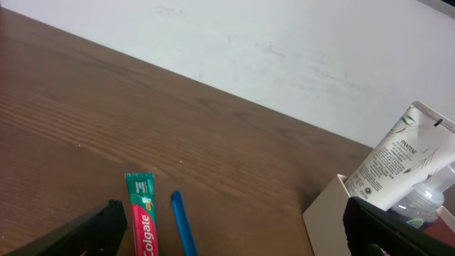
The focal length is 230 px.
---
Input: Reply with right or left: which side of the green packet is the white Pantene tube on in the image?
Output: right
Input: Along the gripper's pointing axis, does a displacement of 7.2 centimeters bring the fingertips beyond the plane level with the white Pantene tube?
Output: Nope
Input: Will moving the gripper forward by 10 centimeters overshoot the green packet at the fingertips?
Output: Nope
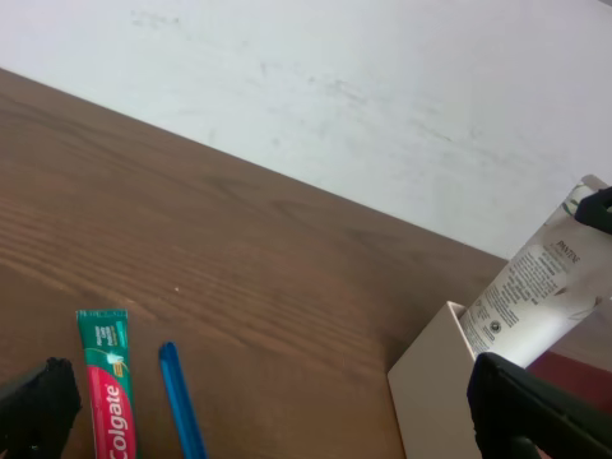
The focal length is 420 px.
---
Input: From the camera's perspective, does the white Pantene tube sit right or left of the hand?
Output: right
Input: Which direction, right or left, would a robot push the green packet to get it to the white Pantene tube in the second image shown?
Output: right
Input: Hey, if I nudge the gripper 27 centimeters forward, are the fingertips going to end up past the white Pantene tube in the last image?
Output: Yep
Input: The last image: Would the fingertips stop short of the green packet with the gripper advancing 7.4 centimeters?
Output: Yep
